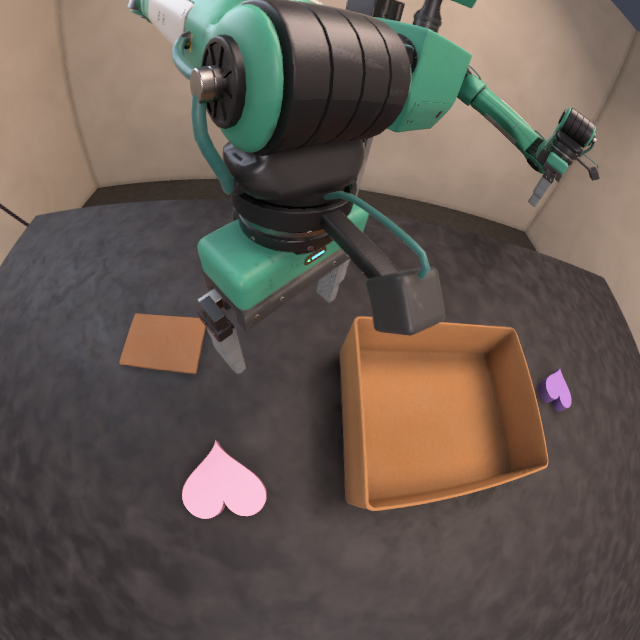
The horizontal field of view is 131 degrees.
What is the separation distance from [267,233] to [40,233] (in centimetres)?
80.7

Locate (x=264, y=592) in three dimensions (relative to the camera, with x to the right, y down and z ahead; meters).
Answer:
(-0.066, 0.324, 0.217)

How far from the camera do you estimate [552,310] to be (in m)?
0.55

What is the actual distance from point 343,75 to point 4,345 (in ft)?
2.25

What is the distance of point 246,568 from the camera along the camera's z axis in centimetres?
23.2

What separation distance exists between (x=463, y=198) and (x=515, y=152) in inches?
24.40

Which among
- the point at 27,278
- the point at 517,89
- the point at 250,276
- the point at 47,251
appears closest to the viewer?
the point at 250,276

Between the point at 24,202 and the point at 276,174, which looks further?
the point at 24,202

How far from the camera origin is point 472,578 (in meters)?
0.23

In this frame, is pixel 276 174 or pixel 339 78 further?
pixel 276 174

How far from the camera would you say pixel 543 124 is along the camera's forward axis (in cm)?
125.7

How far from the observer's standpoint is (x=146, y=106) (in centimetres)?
124.4

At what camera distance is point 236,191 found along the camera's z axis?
0.12 metres

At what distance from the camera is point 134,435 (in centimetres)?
29.5

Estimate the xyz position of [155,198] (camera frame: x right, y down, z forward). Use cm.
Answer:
(-118.5, -87.5, 165.2)

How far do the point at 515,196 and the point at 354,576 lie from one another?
2.72 metres

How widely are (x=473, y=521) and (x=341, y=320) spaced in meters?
0.38

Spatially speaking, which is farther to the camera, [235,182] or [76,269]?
[76,269]

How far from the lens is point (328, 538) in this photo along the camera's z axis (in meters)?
0.27

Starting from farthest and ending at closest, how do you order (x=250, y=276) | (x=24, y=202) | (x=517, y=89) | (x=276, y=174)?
(x=517, y=89)
(x=24, y=202)
(x=250, y=276)
(x=276, y=174)

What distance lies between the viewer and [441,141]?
157.3cm

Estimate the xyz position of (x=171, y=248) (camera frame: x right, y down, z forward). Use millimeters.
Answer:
(-283, -136, 473)

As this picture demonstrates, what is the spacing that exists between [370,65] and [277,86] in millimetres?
38
